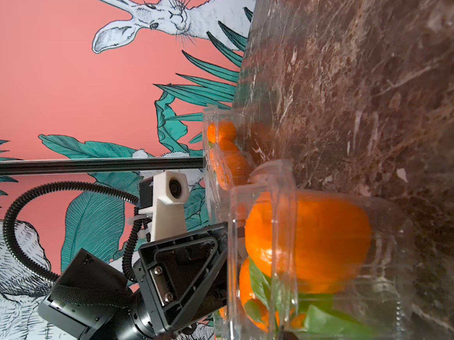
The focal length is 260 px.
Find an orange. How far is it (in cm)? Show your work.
Position in the image: (221, 131)
Edge pixels: (207, 133), (236, 130)
Apparent size = sqrt((236 - 207)^2 + (133 - 130)^2) = 29 px
True size: about 6.0 cm
Distance = focal length * true size / apparent size = 260 * 6.0 / 29 = 53.8 cm
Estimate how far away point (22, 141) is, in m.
0.79
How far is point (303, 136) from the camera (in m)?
0.26
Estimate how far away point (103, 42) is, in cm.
49.3
